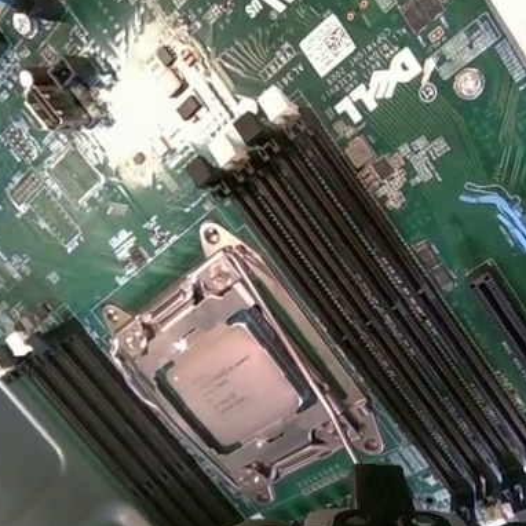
the small white sticker width across (metres): 0.013
the small white sticker camera depth (metres): 0.153
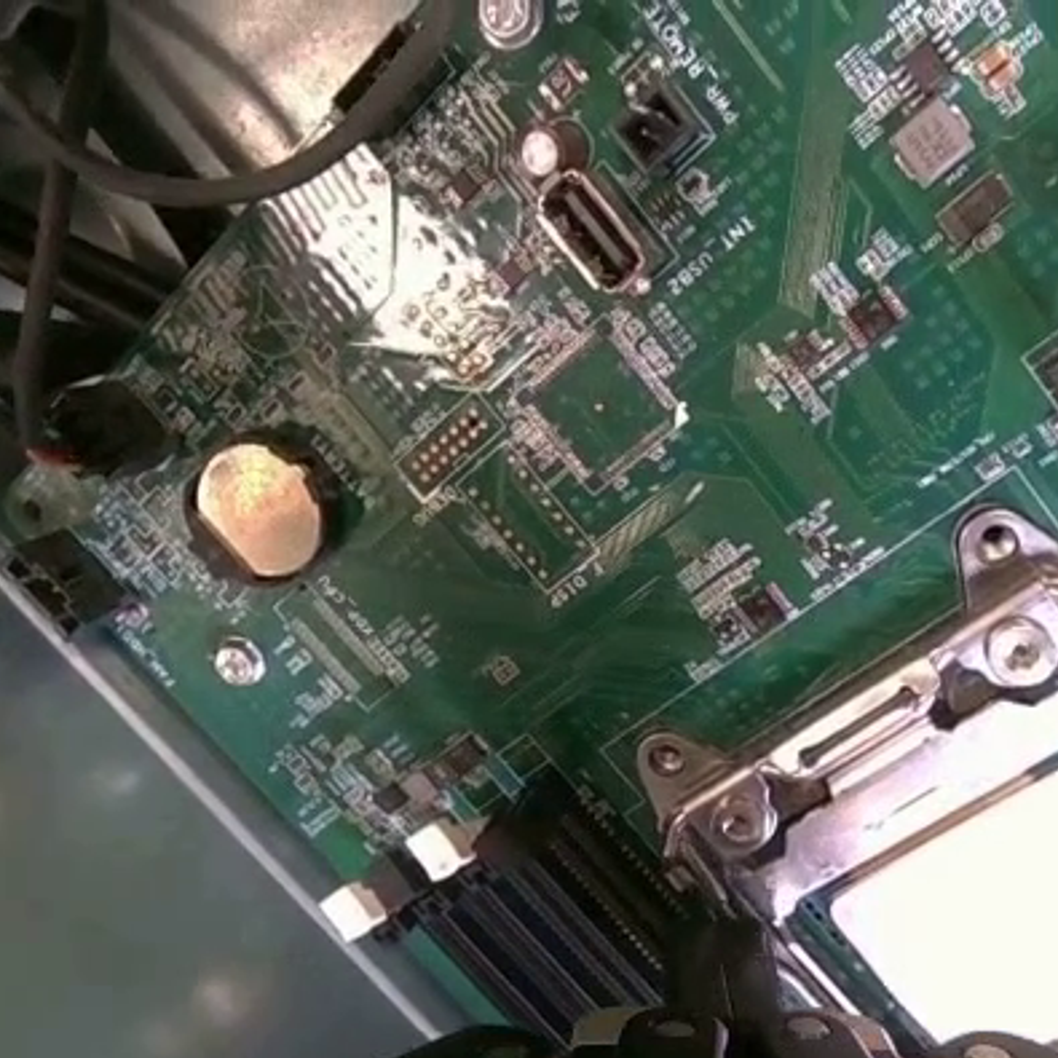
the coin battery width across (metres): 0.021
the silvery cpu cover camera depth (metres): 0.147
